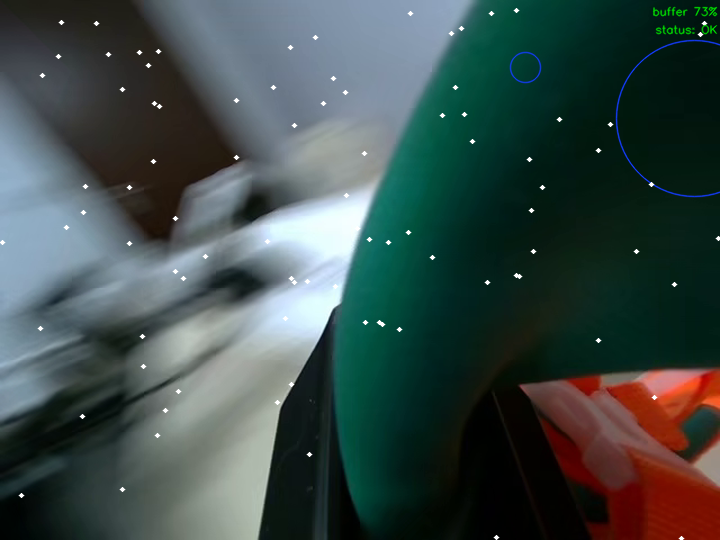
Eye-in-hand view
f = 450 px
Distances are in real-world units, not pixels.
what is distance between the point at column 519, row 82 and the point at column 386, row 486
5.2 cm

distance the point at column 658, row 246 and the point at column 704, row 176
1.0 cm

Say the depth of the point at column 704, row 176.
5.1 cm

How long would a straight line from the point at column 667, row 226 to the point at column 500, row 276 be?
2.2 cm

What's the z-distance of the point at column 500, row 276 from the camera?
5.5 cm

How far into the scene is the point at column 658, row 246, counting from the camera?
5.7 cm

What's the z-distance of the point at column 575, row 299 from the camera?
6.0 cm

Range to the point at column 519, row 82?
4.6 cm

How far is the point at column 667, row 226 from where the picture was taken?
5.5 cm

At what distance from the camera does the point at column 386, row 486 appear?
5.9 cm

